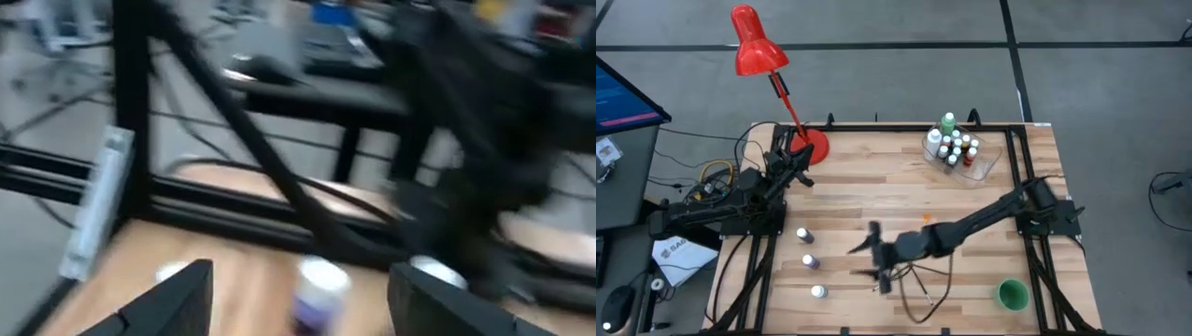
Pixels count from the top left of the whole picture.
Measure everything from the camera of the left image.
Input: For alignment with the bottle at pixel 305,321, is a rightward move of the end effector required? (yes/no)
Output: Yes
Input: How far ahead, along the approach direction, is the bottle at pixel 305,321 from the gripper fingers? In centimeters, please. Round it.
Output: 16 cm
